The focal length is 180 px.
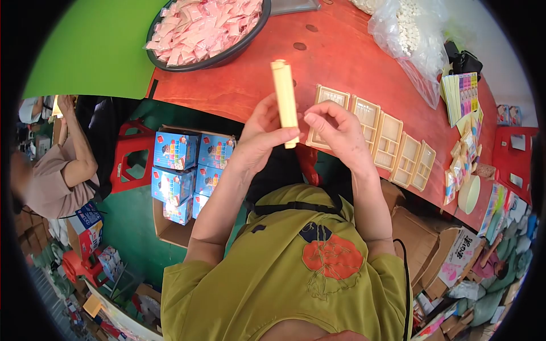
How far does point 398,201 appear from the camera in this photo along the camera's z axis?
3.080 feet

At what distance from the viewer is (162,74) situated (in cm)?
31.2

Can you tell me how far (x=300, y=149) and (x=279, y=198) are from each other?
193 millimetres

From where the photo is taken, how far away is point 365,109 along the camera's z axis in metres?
0.35

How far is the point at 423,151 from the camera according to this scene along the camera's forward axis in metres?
0.37

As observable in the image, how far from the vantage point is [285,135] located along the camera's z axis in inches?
10.11

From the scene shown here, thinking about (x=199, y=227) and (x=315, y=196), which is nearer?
(x=199, y=227)

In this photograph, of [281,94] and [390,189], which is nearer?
[281,94]

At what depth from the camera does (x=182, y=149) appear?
61.5 cm

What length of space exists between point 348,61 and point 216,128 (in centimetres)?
93.0

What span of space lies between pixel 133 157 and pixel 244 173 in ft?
4.13

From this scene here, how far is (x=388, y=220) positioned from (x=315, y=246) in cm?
17.9

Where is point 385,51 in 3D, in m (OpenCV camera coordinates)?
(0.277, -0.317, 0.298)

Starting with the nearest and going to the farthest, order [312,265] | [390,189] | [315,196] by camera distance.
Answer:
[312,265], [315,196], [390,189]

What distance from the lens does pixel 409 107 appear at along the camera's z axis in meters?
0.34

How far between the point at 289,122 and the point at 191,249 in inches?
11.80

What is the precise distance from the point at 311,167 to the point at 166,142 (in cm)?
56.0

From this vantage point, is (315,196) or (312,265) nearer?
(312,265)

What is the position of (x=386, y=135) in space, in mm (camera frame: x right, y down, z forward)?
(267, -97, 358)

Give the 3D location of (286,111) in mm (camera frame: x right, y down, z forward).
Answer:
(14, -94, 247)

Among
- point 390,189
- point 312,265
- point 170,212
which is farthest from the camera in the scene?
point 390,189

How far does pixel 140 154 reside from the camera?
3.360 feet

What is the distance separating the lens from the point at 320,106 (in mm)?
251
